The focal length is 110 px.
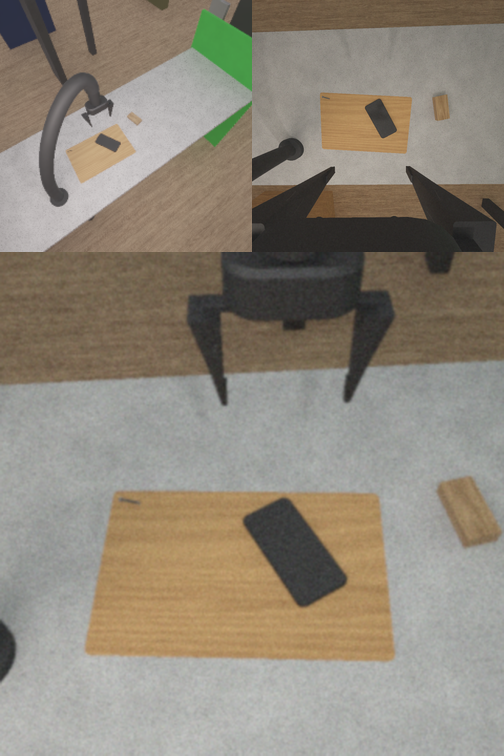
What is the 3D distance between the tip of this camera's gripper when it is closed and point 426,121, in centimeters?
35.4

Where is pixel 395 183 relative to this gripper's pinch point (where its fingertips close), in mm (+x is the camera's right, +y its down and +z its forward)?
(84, 193, 335)

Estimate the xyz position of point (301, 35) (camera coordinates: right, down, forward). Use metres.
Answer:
(-0.265, -0.312, 0.386)

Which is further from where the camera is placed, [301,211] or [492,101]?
[492,101]

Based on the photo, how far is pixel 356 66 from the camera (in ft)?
1.31

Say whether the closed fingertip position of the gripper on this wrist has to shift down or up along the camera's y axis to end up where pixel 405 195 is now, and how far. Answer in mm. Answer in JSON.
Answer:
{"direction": "down", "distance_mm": 813}

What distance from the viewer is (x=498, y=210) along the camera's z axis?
48.14 inches

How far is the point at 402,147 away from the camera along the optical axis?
0.45 m

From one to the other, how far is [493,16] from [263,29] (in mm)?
2221

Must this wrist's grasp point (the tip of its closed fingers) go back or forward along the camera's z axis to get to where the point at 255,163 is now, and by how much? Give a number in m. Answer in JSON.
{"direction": "forward", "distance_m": 0.145}

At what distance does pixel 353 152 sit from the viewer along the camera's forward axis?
458 millimetres

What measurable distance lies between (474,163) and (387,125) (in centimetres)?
39.3

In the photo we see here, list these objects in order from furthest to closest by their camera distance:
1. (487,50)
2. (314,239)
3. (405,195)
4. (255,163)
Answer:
(405,195), (487,50), (255,163), (314,239)

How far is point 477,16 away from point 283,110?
5.705 ft

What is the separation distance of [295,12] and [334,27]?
15.63 inches

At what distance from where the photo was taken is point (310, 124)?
441 mm

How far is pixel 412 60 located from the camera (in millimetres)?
393

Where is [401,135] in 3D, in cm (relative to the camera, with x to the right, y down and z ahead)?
(9.5, 3.6, 44.1)

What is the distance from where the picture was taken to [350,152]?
45.8 centimetres

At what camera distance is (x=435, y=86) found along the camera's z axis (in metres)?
0.41

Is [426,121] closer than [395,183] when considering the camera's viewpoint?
Yes

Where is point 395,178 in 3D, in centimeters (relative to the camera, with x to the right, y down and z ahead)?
(7.6, 22.5, 47.5)

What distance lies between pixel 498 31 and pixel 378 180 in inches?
26.97

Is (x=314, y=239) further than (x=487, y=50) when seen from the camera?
No

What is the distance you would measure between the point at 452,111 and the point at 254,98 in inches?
29.73

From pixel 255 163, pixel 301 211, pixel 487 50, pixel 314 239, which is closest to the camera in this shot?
pixel 314 239

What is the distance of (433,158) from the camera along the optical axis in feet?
1.50
